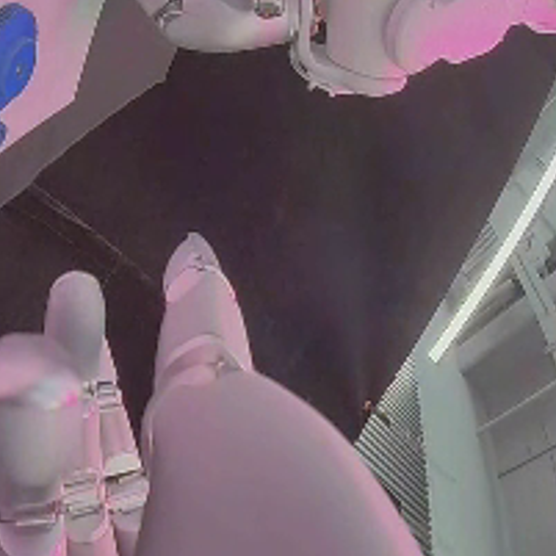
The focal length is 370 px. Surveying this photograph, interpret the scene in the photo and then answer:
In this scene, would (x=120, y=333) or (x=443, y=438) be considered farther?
(x=443, y=438)

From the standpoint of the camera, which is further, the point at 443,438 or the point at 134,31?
the point at 443,438

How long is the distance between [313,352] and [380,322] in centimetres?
24.9

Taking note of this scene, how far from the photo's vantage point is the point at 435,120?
3.706ft

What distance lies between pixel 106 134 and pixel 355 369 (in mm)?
1010

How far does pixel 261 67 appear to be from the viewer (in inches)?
38.41

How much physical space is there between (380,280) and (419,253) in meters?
0.155

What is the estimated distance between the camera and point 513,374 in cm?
265.4

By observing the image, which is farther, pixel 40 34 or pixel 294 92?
pixel 294 92

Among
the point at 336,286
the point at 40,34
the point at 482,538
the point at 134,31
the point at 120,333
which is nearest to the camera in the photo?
the point at 40,34

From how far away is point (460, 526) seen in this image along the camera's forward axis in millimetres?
1712

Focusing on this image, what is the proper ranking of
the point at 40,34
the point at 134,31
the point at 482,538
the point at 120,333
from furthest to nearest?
the point at 482,538, the point at 120,333, the point at 134,31, the point at 40,34

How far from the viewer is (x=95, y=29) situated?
329mm

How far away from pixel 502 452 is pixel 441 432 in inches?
36.02

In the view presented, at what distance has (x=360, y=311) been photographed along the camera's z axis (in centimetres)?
126.3

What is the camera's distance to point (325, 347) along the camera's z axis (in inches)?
50.12

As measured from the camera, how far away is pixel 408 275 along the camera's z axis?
126.1cm

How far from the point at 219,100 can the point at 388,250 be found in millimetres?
629

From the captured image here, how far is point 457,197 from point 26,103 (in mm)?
1254

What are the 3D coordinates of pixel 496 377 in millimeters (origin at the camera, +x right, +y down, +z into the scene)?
(1790, 536, 2772)

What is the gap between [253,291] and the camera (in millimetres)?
1154

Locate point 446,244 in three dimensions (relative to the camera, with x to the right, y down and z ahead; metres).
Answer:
(0.580, -0.111, 1.260)

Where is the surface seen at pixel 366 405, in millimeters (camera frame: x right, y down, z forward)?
(351, 378, 1404)
